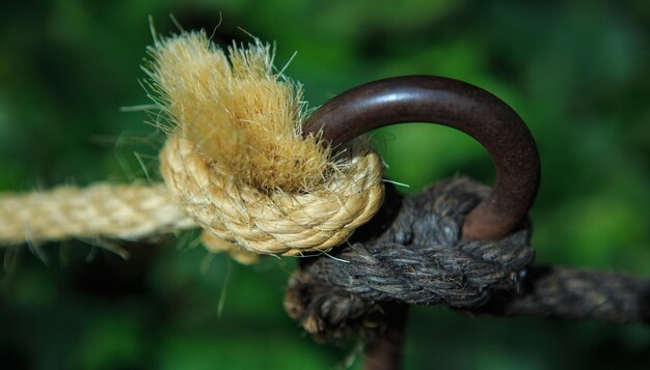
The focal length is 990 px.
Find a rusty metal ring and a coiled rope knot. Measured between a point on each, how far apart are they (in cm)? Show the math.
Rusty metal ring: at (455, 115), depth ~ 22.7 cm
Coiled rope knot: at (409, 265), depth ~ 24.8 cm
Offset across the image ~ 3.7 cm
Depth offset = 24.8 - 22.7 = 2.1 cm
Distance = sqrt(offset across the image**2 + depth offset**2) = sqrt(3.7**2 + 2.1**2) = 4.3 cm
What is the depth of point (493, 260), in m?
0.25
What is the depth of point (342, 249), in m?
0.25
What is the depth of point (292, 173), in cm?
24.3
